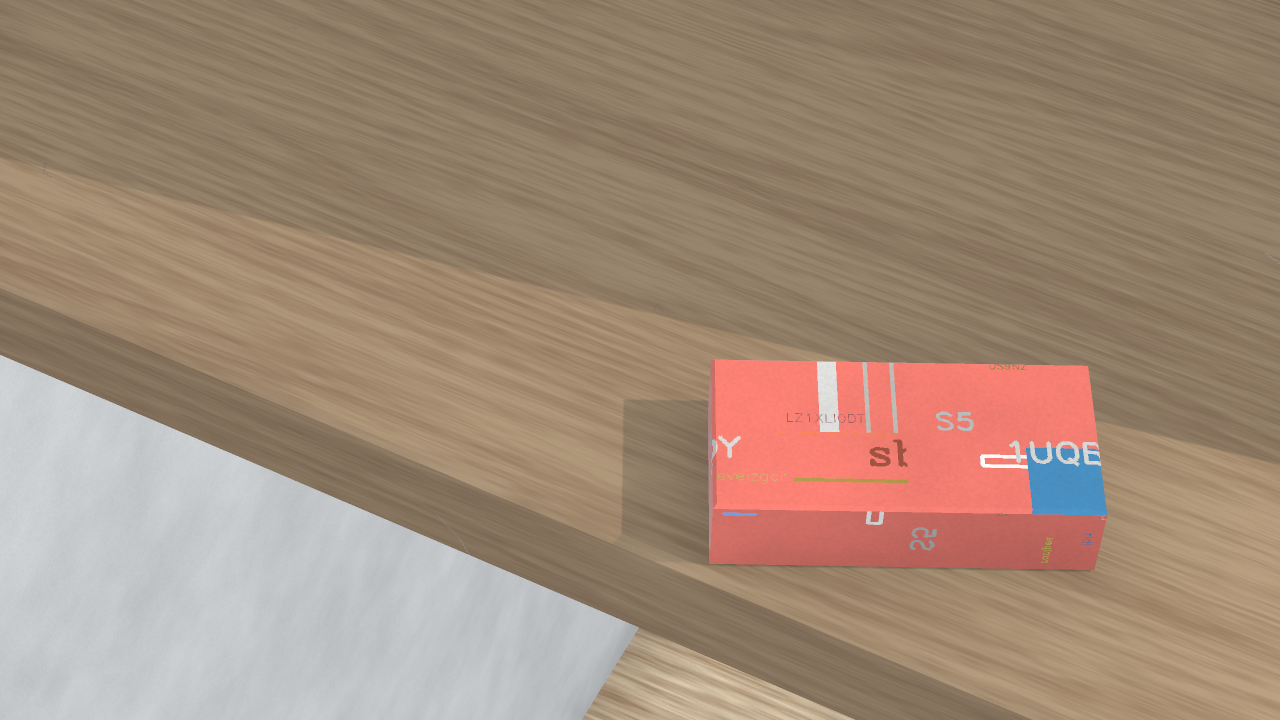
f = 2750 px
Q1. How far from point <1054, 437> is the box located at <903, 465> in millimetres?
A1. 33

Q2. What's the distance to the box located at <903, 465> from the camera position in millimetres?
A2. 566

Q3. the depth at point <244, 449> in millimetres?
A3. 623

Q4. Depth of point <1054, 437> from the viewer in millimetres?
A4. 571

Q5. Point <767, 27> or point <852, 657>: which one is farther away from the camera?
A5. point <767, 27>

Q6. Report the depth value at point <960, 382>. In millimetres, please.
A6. 581

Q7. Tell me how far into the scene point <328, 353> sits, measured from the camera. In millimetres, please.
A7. 610

